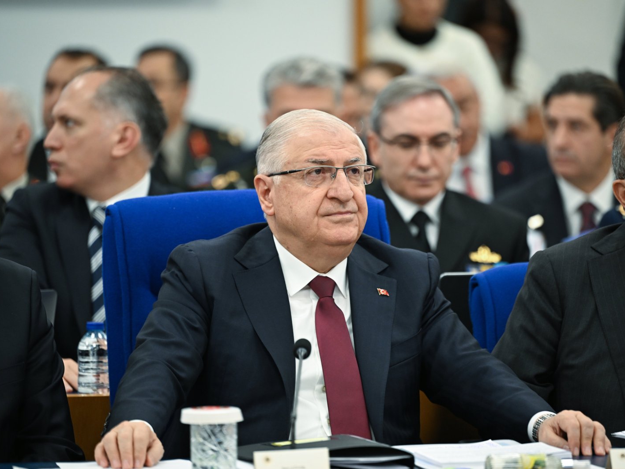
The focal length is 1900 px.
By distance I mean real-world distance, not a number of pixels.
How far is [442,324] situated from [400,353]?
210 millimetres

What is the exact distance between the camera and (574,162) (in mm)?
9624

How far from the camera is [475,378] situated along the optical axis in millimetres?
4906

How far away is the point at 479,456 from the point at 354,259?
4.69 ft

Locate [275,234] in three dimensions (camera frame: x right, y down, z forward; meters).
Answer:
(-0.10, 0.00, 5.27)

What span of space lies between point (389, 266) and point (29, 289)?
1.14 m

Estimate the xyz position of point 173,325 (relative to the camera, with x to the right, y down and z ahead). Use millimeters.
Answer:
(-344, 226, 4703)

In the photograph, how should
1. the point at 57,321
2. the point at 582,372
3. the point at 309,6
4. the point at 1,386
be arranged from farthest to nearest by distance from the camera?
the point at 309,6
the point at 57,321
the point at 582,372
the point at 1,386

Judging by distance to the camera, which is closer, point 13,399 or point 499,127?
point 13,399

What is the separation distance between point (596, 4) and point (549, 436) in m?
12.1

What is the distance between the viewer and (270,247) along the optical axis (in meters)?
5.21

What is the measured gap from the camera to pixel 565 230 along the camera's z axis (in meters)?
9.48

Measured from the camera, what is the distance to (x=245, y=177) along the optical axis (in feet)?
30.9

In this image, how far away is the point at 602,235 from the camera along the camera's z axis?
5.62m

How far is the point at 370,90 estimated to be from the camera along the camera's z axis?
1251cm

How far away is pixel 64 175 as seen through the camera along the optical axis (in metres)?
7.44

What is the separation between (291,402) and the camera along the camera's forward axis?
4.80 metres

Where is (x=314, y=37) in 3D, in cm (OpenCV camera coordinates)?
(1, -146, 1406)

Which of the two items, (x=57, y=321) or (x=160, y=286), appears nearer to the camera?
(x=160, y=286)

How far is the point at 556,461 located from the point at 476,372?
1229 mm

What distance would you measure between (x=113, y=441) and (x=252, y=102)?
10151 mm

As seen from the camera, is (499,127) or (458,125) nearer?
(458,125)

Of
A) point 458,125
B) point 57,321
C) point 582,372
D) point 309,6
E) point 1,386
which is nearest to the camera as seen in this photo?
point 1,386
